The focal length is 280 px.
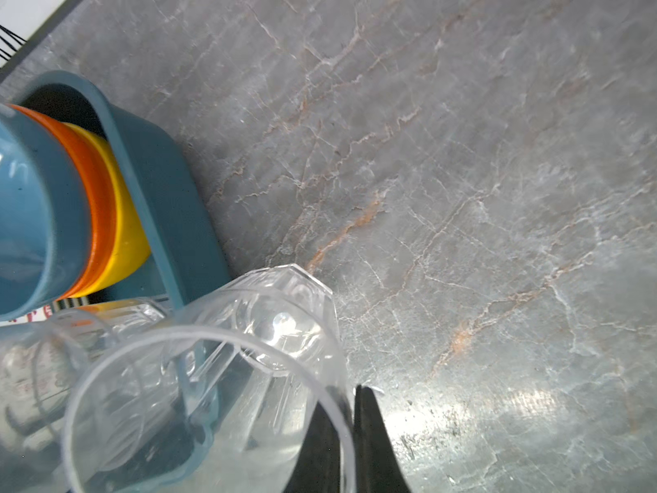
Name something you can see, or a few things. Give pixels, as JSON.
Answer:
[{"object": "tilted tumbler", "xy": [283, 329]}]

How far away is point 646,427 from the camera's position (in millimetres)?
148

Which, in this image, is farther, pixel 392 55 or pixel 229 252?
pixel 229 252

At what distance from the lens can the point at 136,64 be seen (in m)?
0.25

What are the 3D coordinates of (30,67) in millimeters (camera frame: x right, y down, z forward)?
(-298, -168, 294)

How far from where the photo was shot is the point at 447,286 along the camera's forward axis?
0.18 metres

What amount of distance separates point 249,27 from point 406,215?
0.583 feet

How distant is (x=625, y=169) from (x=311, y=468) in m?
0.21

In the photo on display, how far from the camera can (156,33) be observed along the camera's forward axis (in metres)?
0.24

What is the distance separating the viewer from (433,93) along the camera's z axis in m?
0.17

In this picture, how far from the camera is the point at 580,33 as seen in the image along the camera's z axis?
0.475ft

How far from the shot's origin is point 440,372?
0.18m

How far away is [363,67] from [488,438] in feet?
0.81

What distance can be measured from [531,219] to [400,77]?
0.12 m

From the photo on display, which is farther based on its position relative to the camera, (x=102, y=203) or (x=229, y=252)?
(x=229, y=252)

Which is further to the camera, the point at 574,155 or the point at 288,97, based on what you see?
the point at 288,97

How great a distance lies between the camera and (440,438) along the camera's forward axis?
0.614 feet

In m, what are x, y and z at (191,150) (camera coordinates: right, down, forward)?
(-0.113, -0.075, 0.236)
